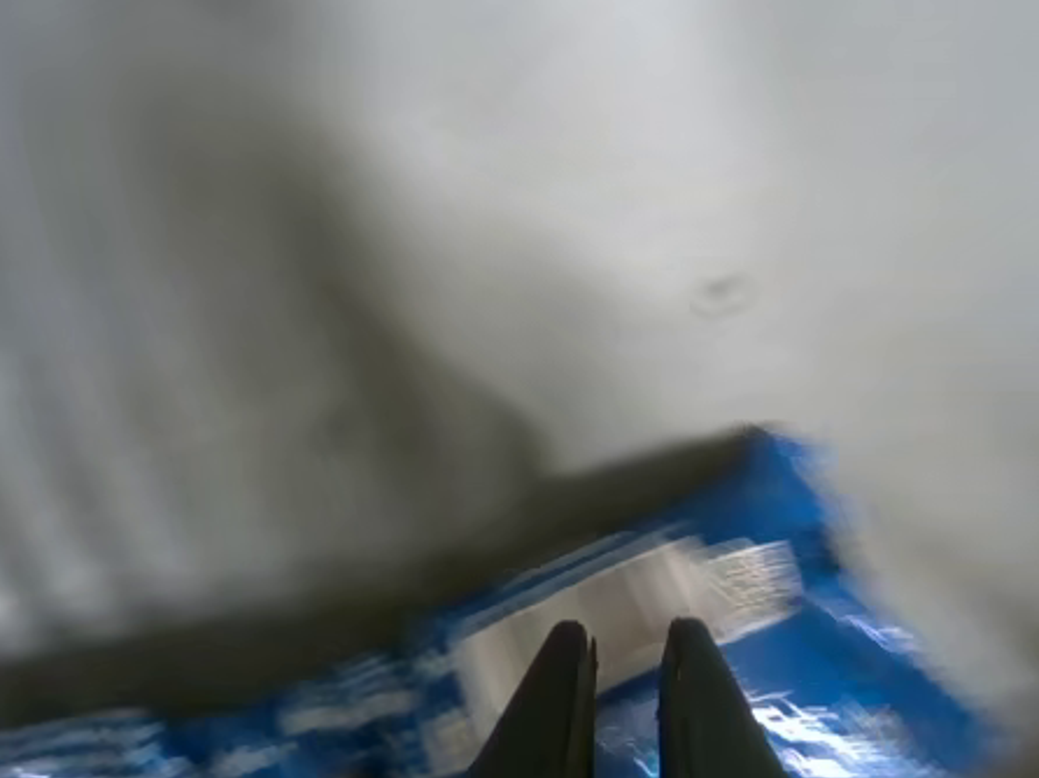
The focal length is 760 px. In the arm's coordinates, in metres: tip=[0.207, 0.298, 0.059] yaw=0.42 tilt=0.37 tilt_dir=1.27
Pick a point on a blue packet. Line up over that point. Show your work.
Blue packet: pixel (804, 669)
Spot straight below the gripper: (564, 561)
Gap right in the image ≈ 0.039 m
Gap up in the image ≈ -0.018 m
Image right, in the arm's axes = (cos(yaw), sin(yaw)) = (cos(0.42), sin(0.42)) = (0.913, 0.408)
Image up, in the arm's axes = (-sin(yaw), cos(yaw)) = (-0.408, 0.913)
Move = gap right * image right + gap up * image up = 0.039 * (0.913, 0.408) + (-0.018) * (-0.408, 0.913) = (0.043, -0.001) m
New position = tip + move = (0.207, 0.298) + (0.043, -0.001) = (0.250, 0.297) m
Distance to move = sqrt(0.043^2 + (-0.001)^2) = 0.043 m
Lined up before moving (within 0.02 m)? 0.043 >= 0.02, so no
